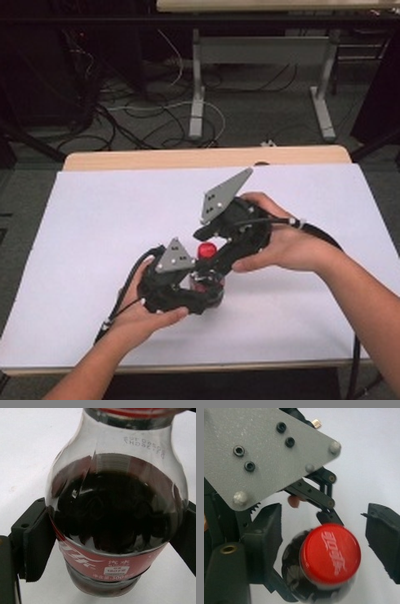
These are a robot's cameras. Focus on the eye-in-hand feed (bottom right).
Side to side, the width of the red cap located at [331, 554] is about 1.1 inches.
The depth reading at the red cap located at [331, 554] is 3.1 inches.
